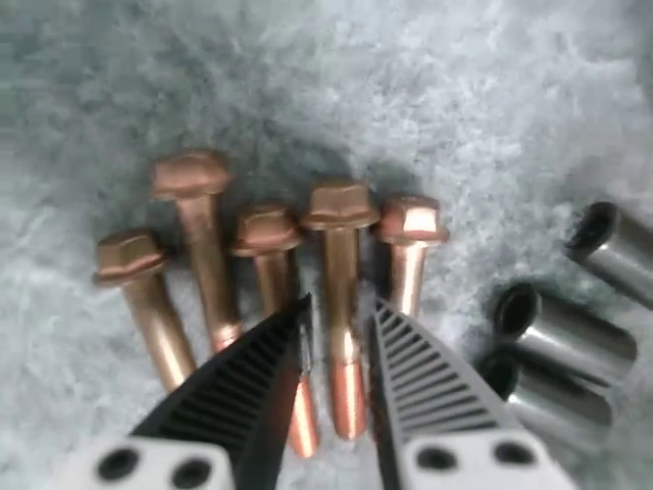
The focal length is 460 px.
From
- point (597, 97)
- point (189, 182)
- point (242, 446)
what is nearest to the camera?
point (242, 446)

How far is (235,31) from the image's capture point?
0.368 ft

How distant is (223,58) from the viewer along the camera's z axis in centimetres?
11.3

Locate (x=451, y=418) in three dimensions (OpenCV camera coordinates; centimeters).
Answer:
(2.3, 3.1, 8.4)

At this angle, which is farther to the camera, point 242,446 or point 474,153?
point 474,153

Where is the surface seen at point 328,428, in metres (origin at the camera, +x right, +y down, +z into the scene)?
(0.001, 0.054, 0.137)

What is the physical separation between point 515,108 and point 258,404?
0.099 m

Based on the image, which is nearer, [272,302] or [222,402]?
[222,402]

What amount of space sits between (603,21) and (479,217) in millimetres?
61

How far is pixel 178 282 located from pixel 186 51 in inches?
2.28

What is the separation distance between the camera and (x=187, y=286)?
0.123 metres

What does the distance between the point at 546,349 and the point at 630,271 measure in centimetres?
3.0

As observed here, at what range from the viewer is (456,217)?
0.417 ft

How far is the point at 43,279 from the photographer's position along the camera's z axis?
0.390ft

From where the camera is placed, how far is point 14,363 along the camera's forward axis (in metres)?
0.122

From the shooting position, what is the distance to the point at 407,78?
119 millimetres

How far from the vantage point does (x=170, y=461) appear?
0.239ft

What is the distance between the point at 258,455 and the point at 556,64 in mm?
120

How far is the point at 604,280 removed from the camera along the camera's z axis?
127mm

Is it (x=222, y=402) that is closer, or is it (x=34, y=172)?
(x=222, y=402)

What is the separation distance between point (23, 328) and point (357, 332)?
0.087 metres

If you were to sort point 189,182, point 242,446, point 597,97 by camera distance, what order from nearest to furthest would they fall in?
point 242,446
point 189,182
point 597,97

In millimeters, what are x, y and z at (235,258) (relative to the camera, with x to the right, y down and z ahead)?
(-24, 4, 122)
